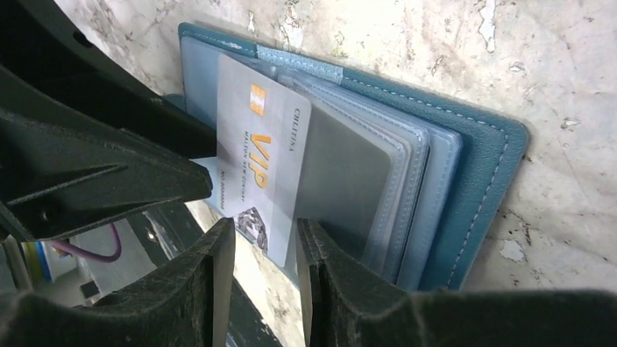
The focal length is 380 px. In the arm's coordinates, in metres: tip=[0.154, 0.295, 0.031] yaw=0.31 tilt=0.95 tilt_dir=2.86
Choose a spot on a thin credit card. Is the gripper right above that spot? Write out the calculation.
Thin credit card: pixel (262, 109)
Where the gripper would land: (289, 215)
Offset right in the picture ≈ -0.014 m
Offset up in the picture ≈ 0.041 m
Picture right, in the arm's axes = (cos(yaw), sin(yaw)) = (cos(0.31), sin(0.31)) = (0.952, 0.305)
Picture up, in the arm's axes = (-sin(yaw), cos(yaw)) = (-0.305, 0.952)
Move = offset right × picture right + offset up × picture up = -0.014 × (0.952, 0.305) + 0.041 × (-0.305, 0.952) = (-0.026, 0.035) m
Goal = tip + move = (0.154, 0.295) + (-0.026, 0.035) = (0.128, 0.330) m
Length of the move = √((-0.026)² + 0.035²) = 0.044 m
Lined up (within 0.02 m)? 0.044 ≥ 0.02, so no
